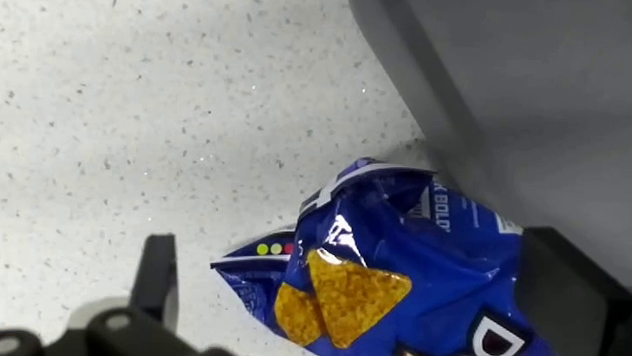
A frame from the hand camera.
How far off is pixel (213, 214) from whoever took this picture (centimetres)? 30.2
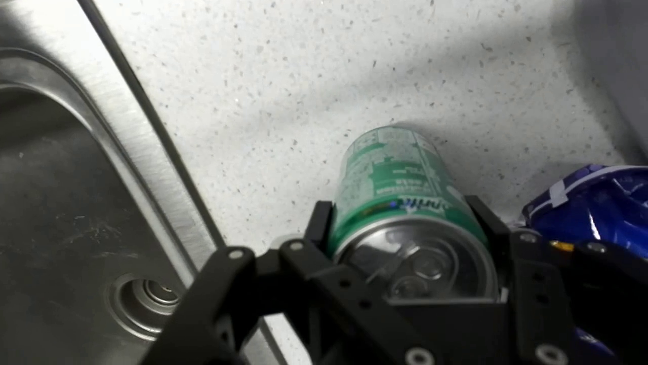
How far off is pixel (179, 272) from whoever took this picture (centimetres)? 27.8
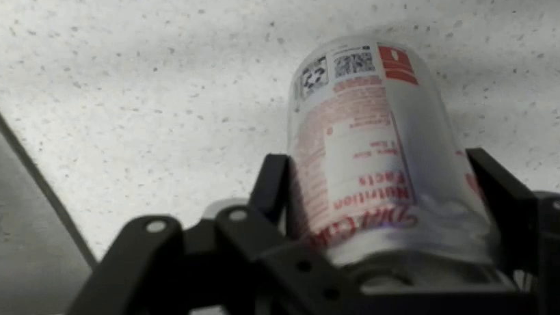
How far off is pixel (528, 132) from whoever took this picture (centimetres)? 24.2
